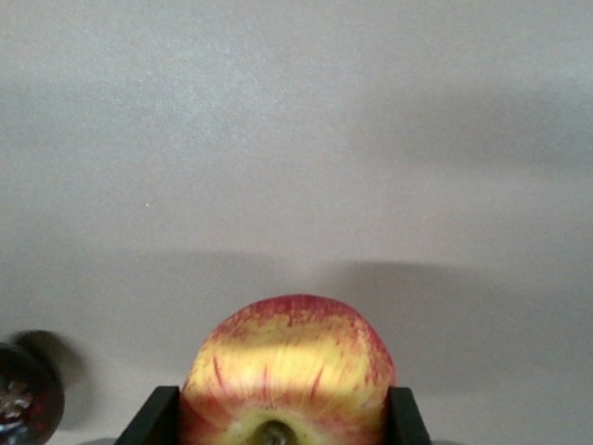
Is the surface at (470, 345) or is the small red-and-yellow apple at (284, 407) the farther one from the camera?
surface at (470, 345)

what is distance of the surface at (34, 374) to the camera
Give it in mm. No need to be exact. Just the number.
245

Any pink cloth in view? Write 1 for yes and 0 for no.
0

how far away is the surface at (9, 392) from the camera in this shot
Give it in mm. No need to be exact. Just the number.
234

